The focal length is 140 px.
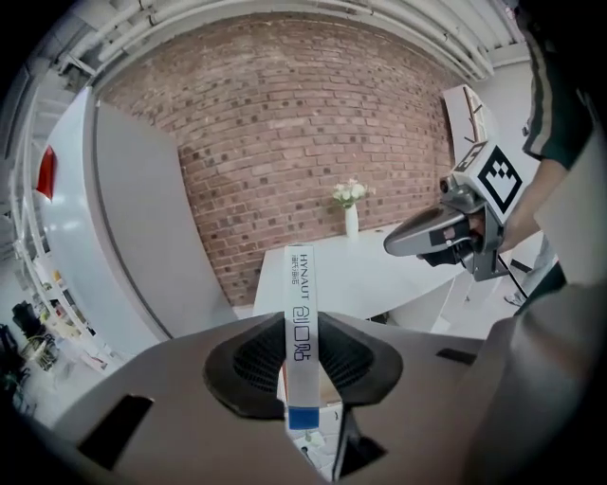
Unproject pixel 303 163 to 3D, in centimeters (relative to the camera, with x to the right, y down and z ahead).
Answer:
(0.1, -45.5, 75.0)

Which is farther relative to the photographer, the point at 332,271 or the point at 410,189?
the point at 410,189

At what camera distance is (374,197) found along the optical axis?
2.937ft

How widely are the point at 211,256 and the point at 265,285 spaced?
0.526 metres

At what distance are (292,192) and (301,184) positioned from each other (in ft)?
0.229

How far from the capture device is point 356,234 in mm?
861

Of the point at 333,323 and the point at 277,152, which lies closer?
the point at 333,323

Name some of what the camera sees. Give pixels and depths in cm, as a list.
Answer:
- small flat white box [299, 322]: 10.0 cm

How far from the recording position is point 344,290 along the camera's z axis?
46.8 centimetres

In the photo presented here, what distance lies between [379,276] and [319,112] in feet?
3.029

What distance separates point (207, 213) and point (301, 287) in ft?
2.865

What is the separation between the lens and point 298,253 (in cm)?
11.3

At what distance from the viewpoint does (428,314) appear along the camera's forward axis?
2.242ft

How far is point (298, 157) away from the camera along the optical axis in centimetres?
73.4

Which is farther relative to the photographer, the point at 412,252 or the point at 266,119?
the point at 266,119

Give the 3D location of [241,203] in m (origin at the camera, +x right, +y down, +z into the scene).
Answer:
(-0.349, -0.230, 0.764)

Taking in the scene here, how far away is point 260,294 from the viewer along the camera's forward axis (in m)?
0.508

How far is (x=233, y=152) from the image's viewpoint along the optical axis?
66.3 centimetres
